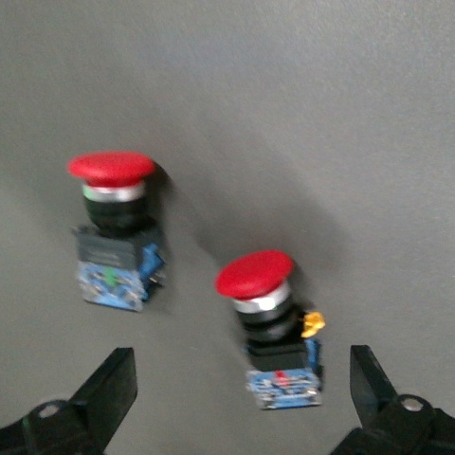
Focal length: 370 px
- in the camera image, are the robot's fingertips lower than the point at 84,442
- no
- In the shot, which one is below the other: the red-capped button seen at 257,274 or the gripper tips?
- the gripper tips
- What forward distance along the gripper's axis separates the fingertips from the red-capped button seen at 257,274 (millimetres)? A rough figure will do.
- 7 millimeters
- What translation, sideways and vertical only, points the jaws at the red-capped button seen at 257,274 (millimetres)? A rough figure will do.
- right 6 millimeters and up 42 millimeters
